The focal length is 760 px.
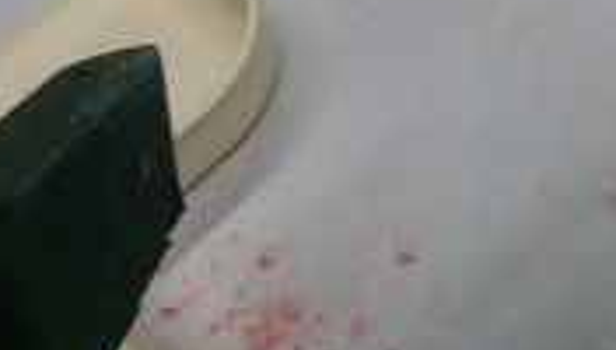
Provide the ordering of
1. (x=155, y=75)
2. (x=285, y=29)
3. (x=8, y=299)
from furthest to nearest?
(x=285, y=29), (x=155, y=75), (x=8, y=299)

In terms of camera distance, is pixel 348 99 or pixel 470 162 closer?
pixel 470 162

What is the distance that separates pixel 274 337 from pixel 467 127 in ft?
0.21

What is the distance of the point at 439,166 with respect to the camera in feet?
0.56

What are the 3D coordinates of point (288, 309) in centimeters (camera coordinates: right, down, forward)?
(-0.3, 2.9, 16.6)

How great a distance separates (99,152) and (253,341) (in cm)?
8.5

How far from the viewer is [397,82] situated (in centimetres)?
18.7

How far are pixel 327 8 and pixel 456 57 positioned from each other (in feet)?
0.14

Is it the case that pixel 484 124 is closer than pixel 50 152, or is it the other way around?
pixel 50 152

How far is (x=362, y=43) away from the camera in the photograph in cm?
19.7

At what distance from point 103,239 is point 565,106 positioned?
0.371ft

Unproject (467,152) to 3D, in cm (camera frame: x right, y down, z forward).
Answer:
(3.6, -0.5, 16.9)

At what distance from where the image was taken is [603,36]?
0.561 feet

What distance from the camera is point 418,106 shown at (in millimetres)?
180

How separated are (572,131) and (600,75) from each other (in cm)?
1.6

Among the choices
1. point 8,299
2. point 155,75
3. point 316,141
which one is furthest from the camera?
point 316,141

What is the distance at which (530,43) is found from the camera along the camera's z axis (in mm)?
178

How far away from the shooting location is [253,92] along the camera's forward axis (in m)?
0.19

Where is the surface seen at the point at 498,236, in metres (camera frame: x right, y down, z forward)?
(0.040, 0.013, 0.157)

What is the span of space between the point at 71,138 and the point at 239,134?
0.11 m

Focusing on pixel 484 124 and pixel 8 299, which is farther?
pixel 484 124

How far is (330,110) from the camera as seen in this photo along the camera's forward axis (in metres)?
0.19

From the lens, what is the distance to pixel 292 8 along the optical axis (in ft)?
0.70
